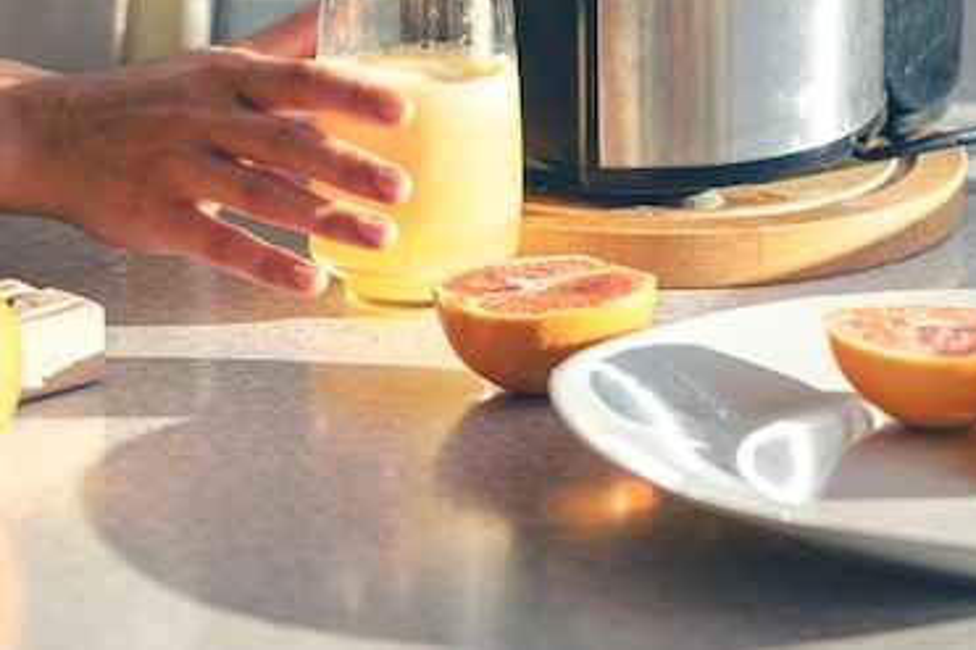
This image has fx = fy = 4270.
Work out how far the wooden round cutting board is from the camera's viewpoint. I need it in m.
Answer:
1.57
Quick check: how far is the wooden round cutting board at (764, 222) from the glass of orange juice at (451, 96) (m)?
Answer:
0.14
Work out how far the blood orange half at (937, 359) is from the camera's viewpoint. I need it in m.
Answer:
1.36
